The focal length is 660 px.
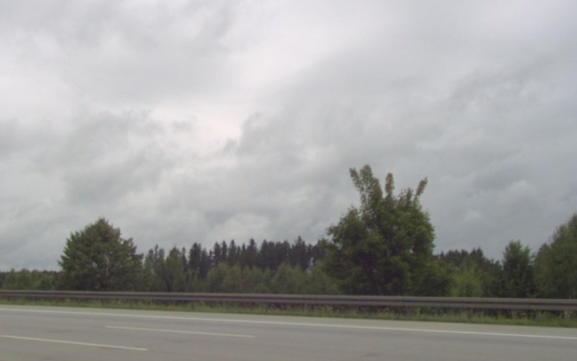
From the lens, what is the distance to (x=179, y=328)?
19766 mm

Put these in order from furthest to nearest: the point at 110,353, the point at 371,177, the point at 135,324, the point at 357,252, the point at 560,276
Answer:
the point at 560,276, the point at 371,177, the point at 357,252, the point at 135,324, the point at 110,353

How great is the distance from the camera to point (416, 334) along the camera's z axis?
56.6ft

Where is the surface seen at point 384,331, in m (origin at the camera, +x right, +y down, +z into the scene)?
(2.64, 4.04, 18.24)

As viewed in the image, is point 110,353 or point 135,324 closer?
point 110,353

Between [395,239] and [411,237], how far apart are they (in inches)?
44.4

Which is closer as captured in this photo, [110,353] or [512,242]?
[110,353]

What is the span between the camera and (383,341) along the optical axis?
15620mm

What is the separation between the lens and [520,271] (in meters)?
55.6

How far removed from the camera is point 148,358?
12734 mm

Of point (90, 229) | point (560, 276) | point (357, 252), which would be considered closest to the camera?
point (357, 252)

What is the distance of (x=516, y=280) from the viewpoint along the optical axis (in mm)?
55647

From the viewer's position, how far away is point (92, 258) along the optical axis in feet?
136

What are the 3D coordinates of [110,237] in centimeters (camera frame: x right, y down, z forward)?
(-1187, 362, 4316)

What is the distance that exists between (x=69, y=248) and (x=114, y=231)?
3198mm

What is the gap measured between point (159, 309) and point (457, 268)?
13.2 m

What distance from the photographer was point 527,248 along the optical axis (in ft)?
192

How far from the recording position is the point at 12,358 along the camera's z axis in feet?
42.2

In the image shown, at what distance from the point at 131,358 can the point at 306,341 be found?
4.65 metres

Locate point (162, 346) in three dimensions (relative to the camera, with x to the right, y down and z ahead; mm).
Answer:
(-2888, 3690, 14742)

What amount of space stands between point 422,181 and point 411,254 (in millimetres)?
3893

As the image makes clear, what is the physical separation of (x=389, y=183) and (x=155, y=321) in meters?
13.1

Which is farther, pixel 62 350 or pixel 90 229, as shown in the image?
pixel 90 229
